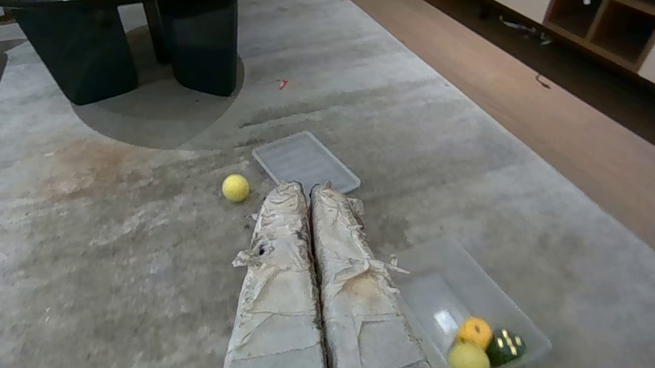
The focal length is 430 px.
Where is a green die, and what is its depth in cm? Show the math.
Location: (505, 349)
Edge pixels: (486, 351), (522, 339)
Span in pixels = sqrt((522 - 486)^2 + (351 - 339)^2) = 38 px
Real span ≈ 6.2 cm
Depth = focal length * real span / span in pixels = 430 * 6.2 / 38 = 70.2 cm
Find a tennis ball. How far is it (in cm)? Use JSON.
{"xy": [234, 186], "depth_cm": 101.7}
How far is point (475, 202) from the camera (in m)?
1.01
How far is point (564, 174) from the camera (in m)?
1.07
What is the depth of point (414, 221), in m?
0.98
